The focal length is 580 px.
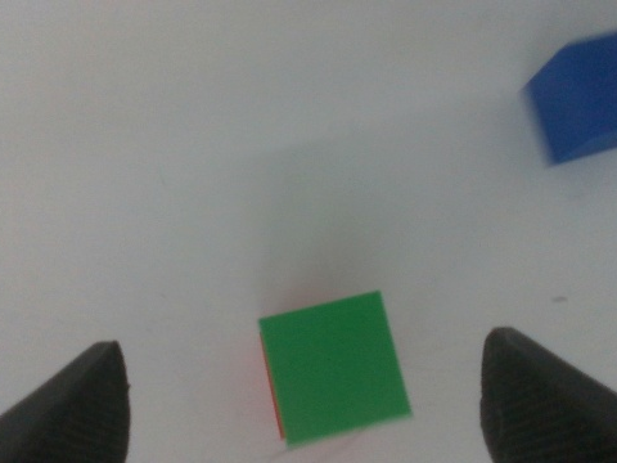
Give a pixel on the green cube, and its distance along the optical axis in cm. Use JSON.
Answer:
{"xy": [333, 367], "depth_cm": 20.6}

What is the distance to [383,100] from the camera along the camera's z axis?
34.2cm

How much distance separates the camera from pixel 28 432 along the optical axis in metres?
0.083

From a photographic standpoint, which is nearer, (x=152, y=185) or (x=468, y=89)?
(x=152, y=185)

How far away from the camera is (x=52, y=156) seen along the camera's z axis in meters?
0.318

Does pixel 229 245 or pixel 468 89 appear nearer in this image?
pixel 229 245

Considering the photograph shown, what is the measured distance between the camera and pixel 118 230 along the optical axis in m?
0.313

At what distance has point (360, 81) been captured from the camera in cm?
34.3

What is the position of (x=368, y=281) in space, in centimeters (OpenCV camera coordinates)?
(3.3, 2.7, 32.3)

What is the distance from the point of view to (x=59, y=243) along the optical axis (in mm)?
309

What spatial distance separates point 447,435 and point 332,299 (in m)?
0.092

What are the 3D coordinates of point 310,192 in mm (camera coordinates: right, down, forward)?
(1, -22, 328)

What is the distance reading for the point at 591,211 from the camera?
1.108ft

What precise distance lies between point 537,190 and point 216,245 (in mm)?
185

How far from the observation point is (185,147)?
325 mm

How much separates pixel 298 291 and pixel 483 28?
19.2cm

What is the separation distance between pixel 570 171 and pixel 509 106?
0.051m

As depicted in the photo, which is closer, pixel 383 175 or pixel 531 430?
pixel 531 430
